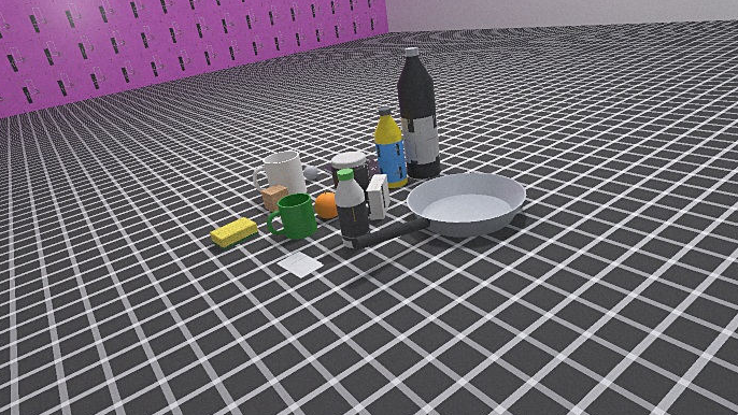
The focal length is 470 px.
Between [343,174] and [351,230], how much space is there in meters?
0.11

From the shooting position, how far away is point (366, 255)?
0.88 metres

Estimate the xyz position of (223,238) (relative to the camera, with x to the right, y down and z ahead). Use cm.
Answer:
(-30.4, 6.4, 97.7)

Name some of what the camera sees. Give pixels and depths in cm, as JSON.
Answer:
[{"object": "cube", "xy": [273, 197], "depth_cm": 111.3}, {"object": "bottle", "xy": [419, 118], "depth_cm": 111.7}]

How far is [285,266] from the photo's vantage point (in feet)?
2.91

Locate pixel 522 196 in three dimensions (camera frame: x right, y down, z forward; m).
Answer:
(0.306, -0.023, 0.925)

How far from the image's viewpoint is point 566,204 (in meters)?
0.94

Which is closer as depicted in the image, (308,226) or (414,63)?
(308,226)

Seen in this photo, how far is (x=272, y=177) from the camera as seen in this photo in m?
1.17

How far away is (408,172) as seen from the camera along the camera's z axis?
47.49 inches

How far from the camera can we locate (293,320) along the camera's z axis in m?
0.73

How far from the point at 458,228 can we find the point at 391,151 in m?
0.33

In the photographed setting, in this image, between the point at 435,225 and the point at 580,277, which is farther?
the point at 435,225

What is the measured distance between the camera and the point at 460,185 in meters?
1.05

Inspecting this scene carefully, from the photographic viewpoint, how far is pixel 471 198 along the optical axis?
1028mm

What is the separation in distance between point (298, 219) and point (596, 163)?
71.5cm

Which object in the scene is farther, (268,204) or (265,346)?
(268,204)

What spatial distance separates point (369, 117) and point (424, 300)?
121.1 cm
